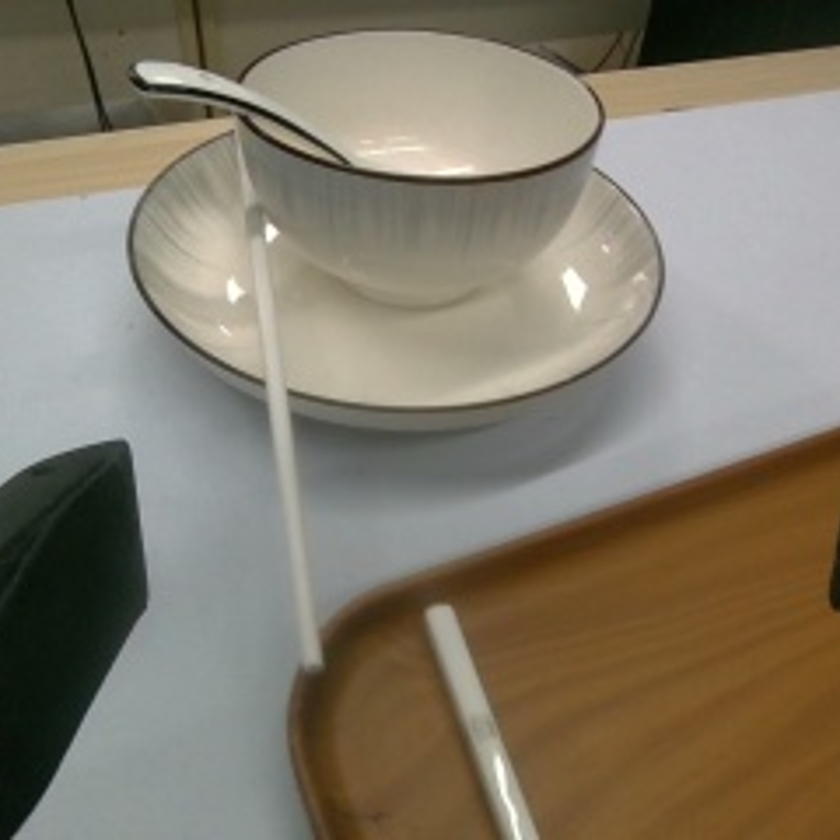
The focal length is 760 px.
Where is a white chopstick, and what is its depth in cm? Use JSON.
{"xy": [456, 670], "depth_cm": 17.5}
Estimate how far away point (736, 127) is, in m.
0.40
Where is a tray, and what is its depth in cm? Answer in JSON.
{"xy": [712, 719], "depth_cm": 17.5}
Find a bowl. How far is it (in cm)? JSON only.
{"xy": [463, 120], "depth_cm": 28.4}
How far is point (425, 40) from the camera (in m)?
0.28
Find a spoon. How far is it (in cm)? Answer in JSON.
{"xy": [166, 78], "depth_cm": 20.6}
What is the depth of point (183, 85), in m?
0.21
